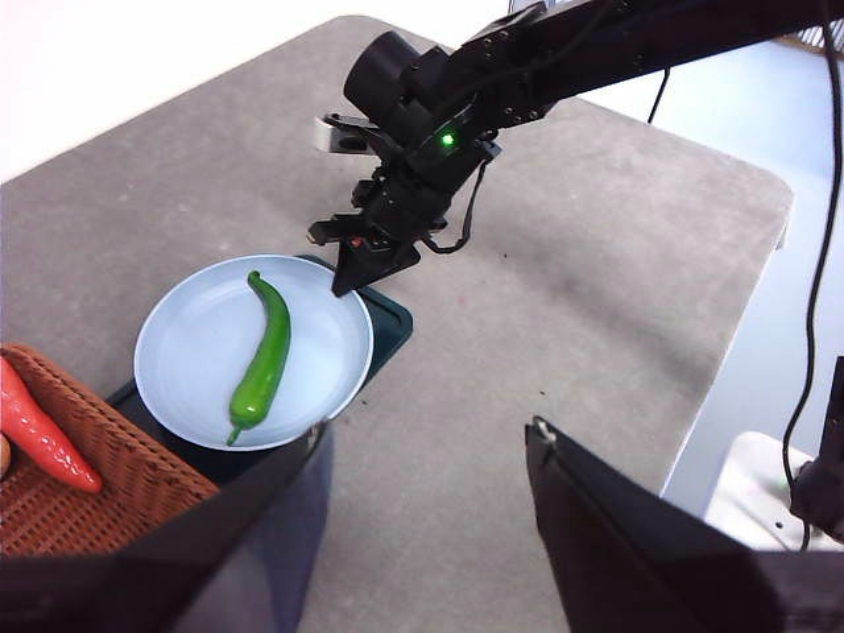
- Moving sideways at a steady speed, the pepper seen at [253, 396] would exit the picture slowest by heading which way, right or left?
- right
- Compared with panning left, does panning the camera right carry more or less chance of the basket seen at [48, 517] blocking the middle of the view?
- less
